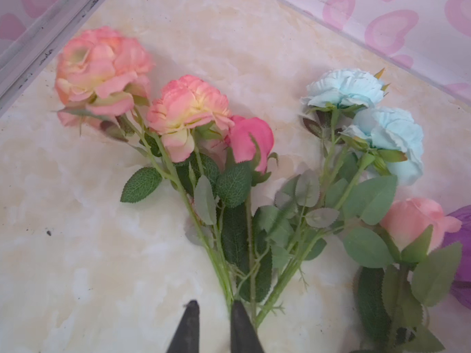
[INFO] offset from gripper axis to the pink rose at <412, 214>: 18.1 cm right, then 2.8 cm down.
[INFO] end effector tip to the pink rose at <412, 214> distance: 21.3 cm.
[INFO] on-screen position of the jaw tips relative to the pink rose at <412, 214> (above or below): Below.
